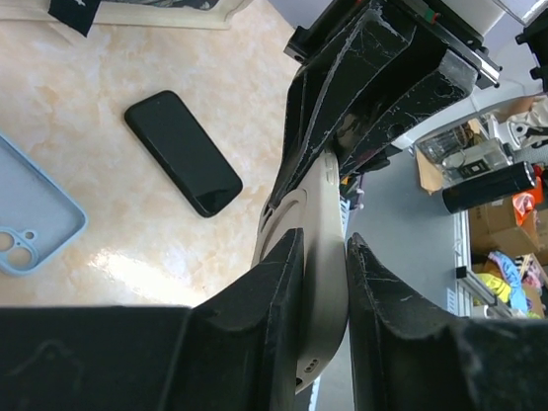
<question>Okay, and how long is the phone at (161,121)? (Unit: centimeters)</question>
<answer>15.1 cm.</answer>
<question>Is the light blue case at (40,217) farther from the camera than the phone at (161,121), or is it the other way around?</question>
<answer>The phone.</answer>
